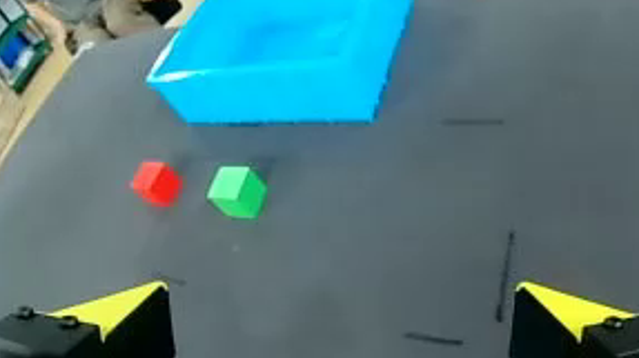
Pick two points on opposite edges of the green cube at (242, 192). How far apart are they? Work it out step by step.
Real size: about 4.3 cm
Endpoints: (215, 181), (264, 202)
Size in the image = sqrt((264 - 215)^2 + (202 - 181)^2) = 53 px
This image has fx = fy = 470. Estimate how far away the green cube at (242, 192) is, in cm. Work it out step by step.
Depth = focal length * real size / size in the image = 470 * 4.3 / 53 = 38.1 cm
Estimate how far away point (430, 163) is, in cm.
33.7
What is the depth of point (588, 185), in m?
0.276
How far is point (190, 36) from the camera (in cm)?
47.4
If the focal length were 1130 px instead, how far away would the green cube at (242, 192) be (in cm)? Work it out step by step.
Depth = focal length * real size / size in the image = 1130 * 4.3 / 53 = 91.7 cm
